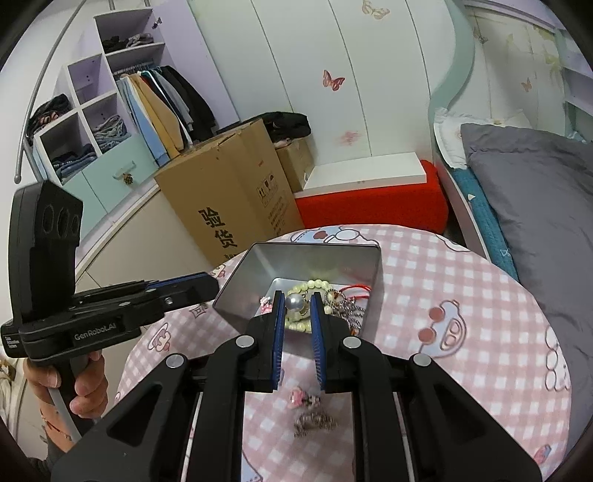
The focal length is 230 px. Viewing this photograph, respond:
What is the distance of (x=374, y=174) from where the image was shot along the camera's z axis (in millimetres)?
1050

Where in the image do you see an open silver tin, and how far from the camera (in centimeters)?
(259, 271), 26.8 centimeters

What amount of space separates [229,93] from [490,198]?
143.3cm

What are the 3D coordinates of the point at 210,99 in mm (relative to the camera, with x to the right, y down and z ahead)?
(-516, -855, 1126)

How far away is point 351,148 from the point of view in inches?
48.69

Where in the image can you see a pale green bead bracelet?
[315,286]

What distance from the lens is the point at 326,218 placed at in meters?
1.185

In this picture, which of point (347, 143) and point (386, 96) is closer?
point (386, 96)

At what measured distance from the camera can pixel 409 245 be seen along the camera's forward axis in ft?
0.851

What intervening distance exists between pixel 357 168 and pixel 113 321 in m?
1.228

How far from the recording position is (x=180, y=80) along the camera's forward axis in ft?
3.106

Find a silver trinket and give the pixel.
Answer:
(315, 423)

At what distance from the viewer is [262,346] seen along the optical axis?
78 millimetres

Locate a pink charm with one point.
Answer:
(300, 399)

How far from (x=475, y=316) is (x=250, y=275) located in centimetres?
24.7

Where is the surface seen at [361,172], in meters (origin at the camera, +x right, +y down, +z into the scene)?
(0.341, -0.357, 1.114)

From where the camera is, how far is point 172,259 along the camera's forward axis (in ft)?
3.158

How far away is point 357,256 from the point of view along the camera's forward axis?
21.2 centimetres

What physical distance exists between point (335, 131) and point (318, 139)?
0.384 ft

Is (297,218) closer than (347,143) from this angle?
Yes

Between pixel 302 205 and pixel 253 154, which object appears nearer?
pixel 253 154
